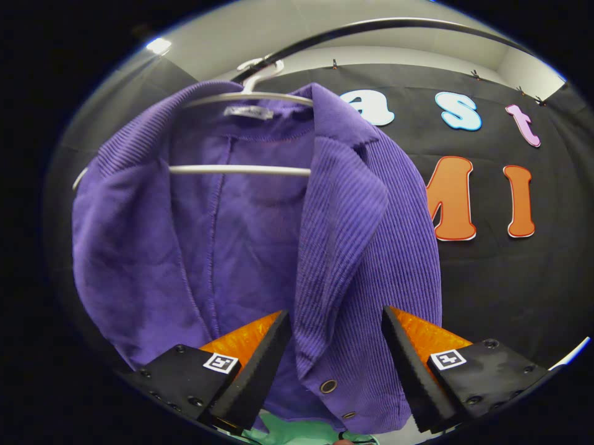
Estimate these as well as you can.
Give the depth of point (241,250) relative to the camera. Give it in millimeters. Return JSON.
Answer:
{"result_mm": 196}
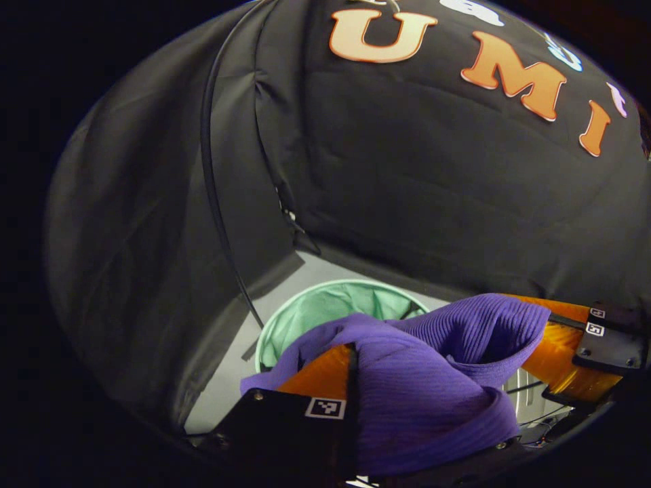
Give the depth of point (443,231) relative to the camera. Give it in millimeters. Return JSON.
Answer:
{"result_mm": 732}
